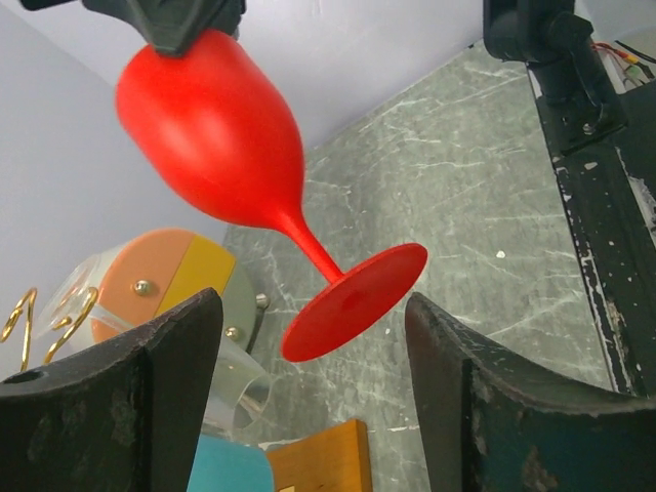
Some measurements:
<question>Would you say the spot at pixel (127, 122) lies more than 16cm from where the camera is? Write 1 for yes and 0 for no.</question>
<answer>1</answer>
